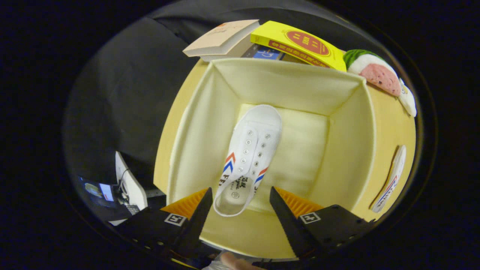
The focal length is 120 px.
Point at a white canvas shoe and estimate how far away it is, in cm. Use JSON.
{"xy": [251, 150], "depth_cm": 21.4}
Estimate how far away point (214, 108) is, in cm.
17.2
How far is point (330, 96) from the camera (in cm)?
13.2
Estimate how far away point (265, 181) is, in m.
0.227
